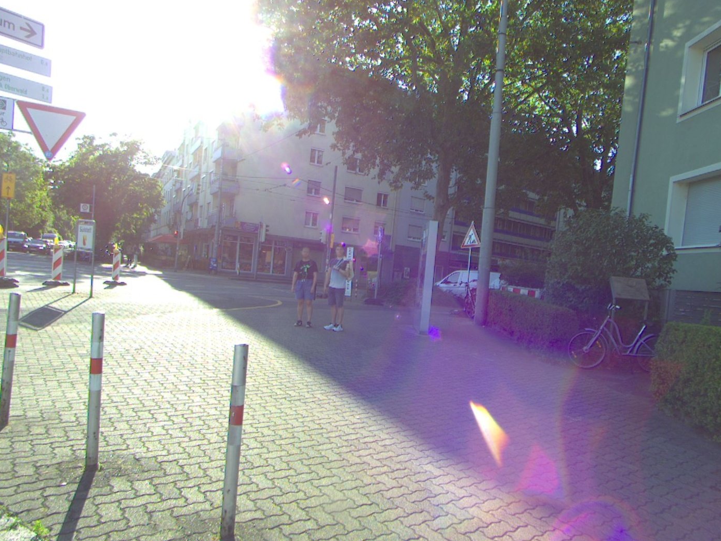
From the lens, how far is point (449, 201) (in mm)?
23825

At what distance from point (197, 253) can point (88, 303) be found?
137 ft

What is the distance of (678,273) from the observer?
9.32m

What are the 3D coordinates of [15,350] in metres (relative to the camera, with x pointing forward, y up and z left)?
(6.67, -0.99, 4.39)

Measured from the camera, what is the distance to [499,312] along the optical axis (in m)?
12.4

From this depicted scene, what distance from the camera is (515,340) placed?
10870 mm

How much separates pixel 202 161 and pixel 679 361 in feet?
183

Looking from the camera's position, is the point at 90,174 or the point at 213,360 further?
the point at 90,174

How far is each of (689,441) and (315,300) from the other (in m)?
7.34

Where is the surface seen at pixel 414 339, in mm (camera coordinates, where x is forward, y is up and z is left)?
(10350, -1361, -1117)

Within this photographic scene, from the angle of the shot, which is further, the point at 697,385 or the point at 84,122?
the point at 84,122

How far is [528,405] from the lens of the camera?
5.84 metres

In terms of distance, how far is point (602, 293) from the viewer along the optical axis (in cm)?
958

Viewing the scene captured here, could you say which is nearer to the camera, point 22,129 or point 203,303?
point 22,129

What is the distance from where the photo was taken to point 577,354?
8.62 meters

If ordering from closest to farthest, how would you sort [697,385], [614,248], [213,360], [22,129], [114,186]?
1. [697,385]
2. [213,360]
3. [22,129]
4. [614,248]
5. [114,186]

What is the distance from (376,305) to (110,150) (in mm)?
34029

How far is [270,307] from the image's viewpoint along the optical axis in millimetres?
14794

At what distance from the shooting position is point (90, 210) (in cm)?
3857

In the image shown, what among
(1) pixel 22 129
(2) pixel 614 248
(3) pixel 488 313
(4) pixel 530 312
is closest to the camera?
(1) pixel 22 129

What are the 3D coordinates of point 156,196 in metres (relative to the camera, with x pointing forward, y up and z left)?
(41.68, 5.61, 16.18)

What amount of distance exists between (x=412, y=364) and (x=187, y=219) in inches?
2033

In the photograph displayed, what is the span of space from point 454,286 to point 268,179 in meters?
24.5
